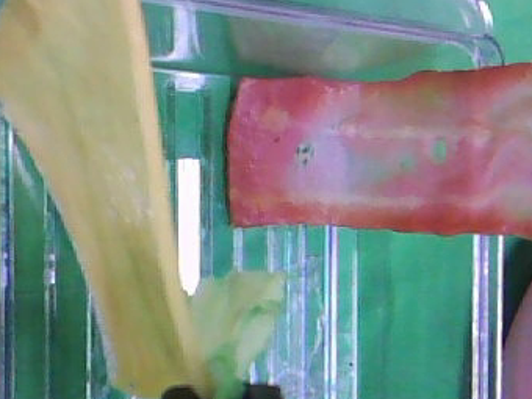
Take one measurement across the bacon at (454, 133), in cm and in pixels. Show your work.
Real span ≈ 4.2 cm
Endpoints: (452, 72), (459, 231)
Span in pixels = √((459 - 452)² + (231 - 72)²) = 159 px
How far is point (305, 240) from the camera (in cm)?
23.2
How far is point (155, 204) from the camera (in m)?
0.118
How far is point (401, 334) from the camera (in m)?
0.251
